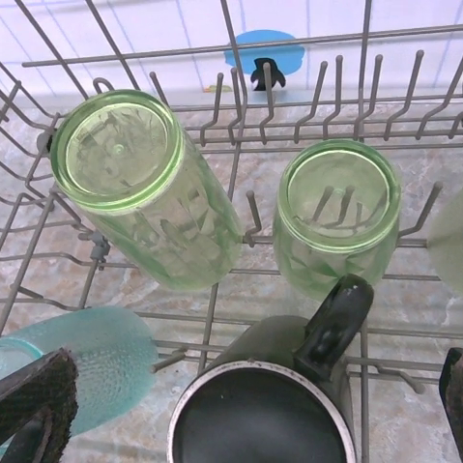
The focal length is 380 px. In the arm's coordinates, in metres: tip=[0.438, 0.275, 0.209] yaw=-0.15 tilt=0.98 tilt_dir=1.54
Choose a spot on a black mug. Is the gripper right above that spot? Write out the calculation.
Black mug: at (274, 406)
Going straight down, the gripper lands at: (287, 399)
Gap right in the picture ≈ -0.006 m
Gap up in the picture ≈ -0.003 m
Picture right, in the arm's axes = (cos(yaw), sin(yaw)) = (cos(-0.15), sin(-0.15)) = (0.989, -0.149)
Picture up, in the arm's axes = (-sin(yaw), cos(yaw)) = (0.149, 0.989)
Move = gap right * picture right + gap up * picture up = -0.006 * (0.989, -0.149) + (-0.003) * (0.149, 0.989) = (-0.006, -0.002) m
Goal = tip + move = (0.438, 0.275) + (-0.006, -0.002) = (0.432, 0.273) m
Length of the move = sqrt((-0.006)^2 + (-0.002)^2) = 0.006 m
Lined up (within 0.02 m)? 0.006 < 0.02, so yes
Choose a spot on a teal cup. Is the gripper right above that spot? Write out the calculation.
Teal cup: at (112, 360)
Going straight down, the gripper lands at: (287, 399)
Gap right in the picture ≈ -0.103 m
Gap up in the picture ≈ 0.026 m
Picture right, in the arm's axes = (cos(yaw), sin(yaw)) = (cos(-0.15), sin(-0.15)) = (0.989, -0.149)
Picture up, in the arm's axes = (-sin(yaw), cos(yaw)) = (0.149, 0.989)
Move = gap right * picture right + gap up * picture up = -0.103 * (0.989, -0.149) + 0.026 * (0.149, 0.989) = (-0.098, 0.041) m
Goal = tip + move = (0.438, 0.275) + (-0.098, 0.041) = (0.340, 0.316) m
Length of the move = sqrt((-0.098)^2 + 0.041^2) = 0.106 m
Lined up (within 0.02 m)? 0.106 >= 0.02, so no
